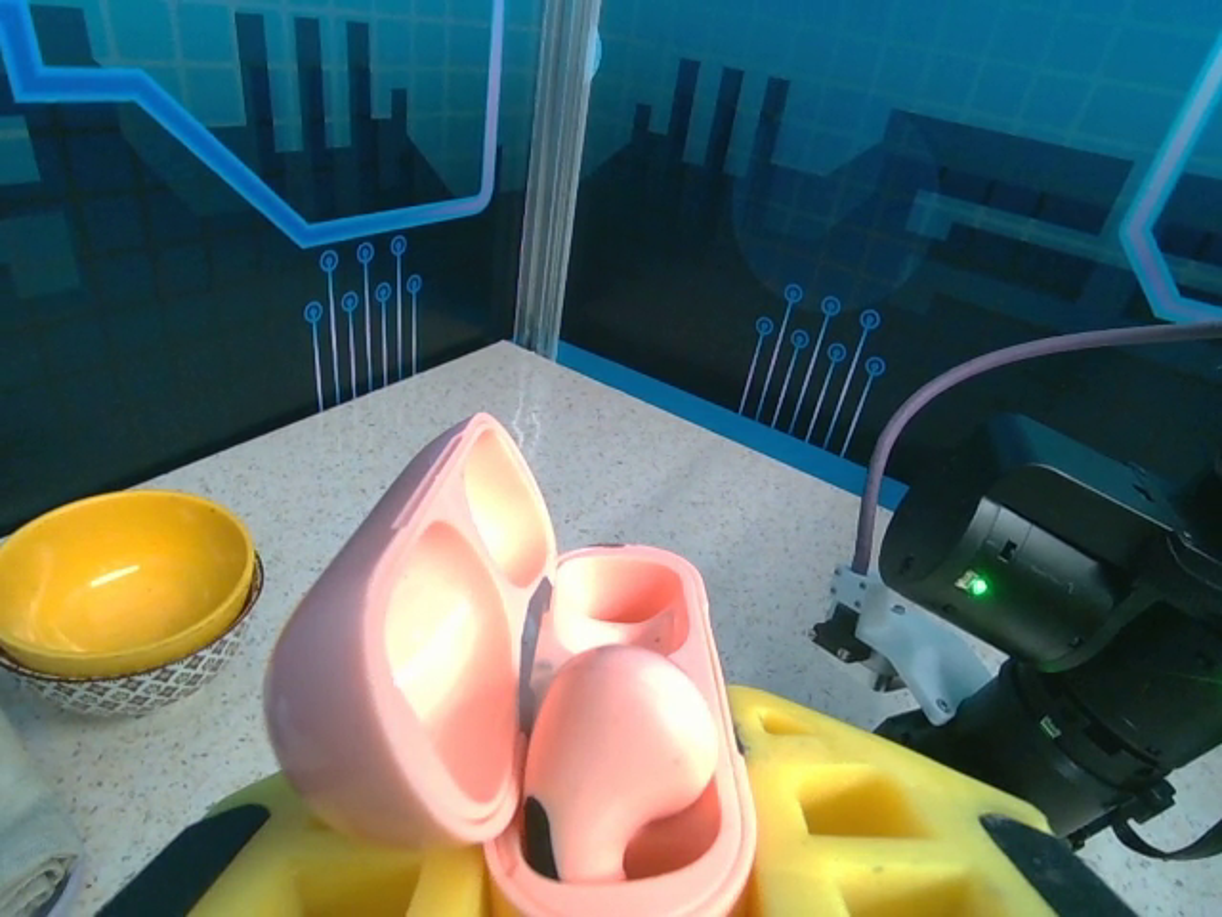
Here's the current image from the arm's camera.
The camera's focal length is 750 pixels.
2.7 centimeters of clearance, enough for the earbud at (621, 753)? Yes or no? Yes.
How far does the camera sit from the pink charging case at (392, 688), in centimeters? Depth: 4.9 centimeters.
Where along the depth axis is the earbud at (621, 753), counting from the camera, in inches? Depth: 2.1 inches.
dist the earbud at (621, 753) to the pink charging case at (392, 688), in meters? It comes to 0.017 meters.
